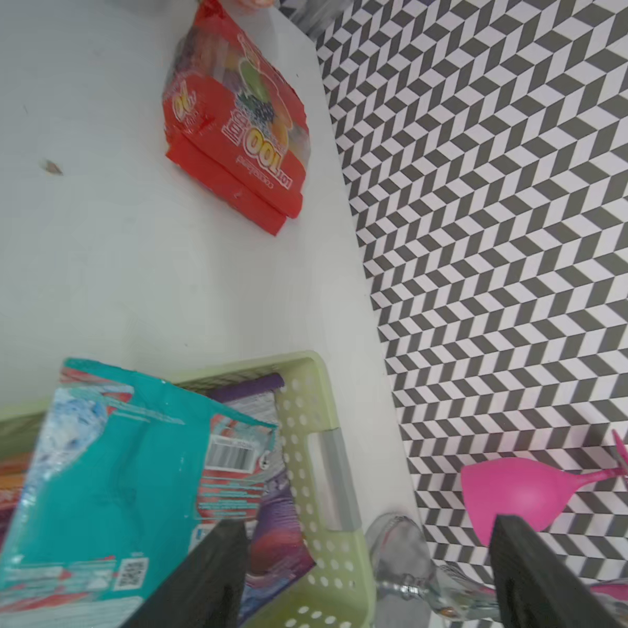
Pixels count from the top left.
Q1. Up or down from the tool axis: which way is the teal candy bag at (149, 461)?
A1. Down.

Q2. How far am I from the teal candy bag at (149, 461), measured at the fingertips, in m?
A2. 0.135 m.

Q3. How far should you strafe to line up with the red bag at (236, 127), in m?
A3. 0.107 m to the left.

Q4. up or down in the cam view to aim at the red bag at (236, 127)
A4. Up.

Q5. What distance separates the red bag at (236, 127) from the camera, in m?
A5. 0.319 m.

